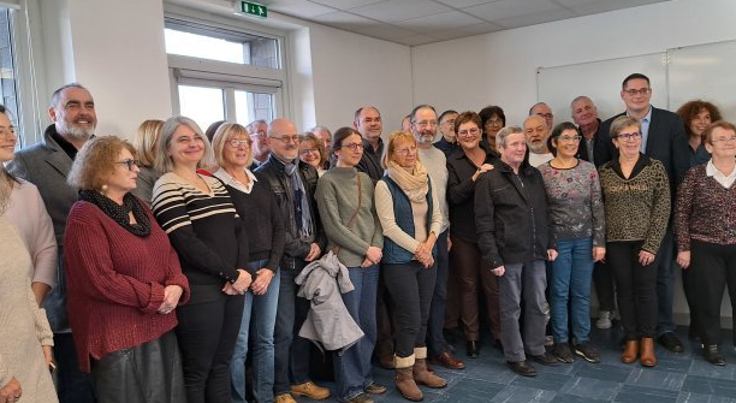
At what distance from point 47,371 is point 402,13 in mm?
4444

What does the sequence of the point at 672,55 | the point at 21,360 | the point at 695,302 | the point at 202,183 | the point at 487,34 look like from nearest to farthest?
1. the point at 21,360
2. the point at 202,183
3. the point at 695,302
4. the point at 672,55
5. the point at 487,34

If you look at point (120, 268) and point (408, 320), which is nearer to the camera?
point (120, 268)

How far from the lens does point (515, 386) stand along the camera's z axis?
356cm

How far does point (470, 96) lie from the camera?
679 cm

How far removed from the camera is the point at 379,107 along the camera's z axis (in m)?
6.64

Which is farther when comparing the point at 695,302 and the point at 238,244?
the point at 695,302

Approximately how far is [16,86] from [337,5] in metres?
2.57

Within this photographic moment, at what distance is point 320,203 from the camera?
3.31 meters

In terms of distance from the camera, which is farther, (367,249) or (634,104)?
(634,104)

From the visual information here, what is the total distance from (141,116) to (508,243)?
2.64 metres

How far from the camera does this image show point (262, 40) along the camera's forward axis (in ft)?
18.5

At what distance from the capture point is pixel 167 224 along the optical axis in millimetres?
2447

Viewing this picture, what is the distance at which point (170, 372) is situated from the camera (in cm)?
233

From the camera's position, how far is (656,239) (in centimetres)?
371

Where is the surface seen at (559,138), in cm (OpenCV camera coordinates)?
(122, -40, 379)

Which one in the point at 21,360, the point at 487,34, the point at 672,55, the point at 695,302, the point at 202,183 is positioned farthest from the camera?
the point at 487,34

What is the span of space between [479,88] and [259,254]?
4.53 metres

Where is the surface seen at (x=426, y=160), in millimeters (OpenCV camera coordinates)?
(381, -267, 3880)

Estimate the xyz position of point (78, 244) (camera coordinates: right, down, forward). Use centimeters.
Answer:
(-103, 15, 209)

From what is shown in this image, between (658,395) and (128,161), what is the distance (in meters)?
3.02

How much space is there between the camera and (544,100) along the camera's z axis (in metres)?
6.34

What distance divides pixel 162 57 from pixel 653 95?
444 centimetres
